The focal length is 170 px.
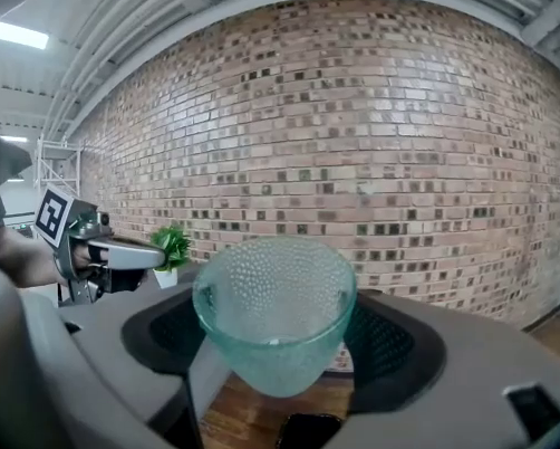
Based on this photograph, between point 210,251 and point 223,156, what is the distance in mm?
528

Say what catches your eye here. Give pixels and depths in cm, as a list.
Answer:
- upright green cup (273, 313): 10.9 cm

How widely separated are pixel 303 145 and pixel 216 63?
76.2 cm

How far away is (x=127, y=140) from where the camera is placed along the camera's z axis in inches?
38.40

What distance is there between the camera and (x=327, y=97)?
0.609 metres

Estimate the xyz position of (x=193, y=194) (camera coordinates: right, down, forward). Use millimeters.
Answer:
(-489, -158, 876)

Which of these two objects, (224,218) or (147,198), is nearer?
(224,218)

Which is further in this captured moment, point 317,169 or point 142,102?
point 142,102

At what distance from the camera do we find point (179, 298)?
6.6 centimetres

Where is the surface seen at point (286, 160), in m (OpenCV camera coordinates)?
(0.028, -0.285, 0.713)

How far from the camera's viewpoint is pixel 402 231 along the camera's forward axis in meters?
0.647

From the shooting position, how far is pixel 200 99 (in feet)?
2.482

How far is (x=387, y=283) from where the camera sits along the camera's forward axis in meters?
0.705

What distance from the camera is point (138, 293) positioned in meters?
0.587

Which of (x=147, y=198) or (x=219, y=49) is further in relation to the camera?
(x=147, y=198)

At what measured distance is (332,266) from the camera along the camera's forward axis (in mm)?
91

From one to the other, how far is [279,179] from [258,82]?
0.520m

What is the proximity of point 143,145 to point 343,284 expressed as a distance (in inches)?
57.08
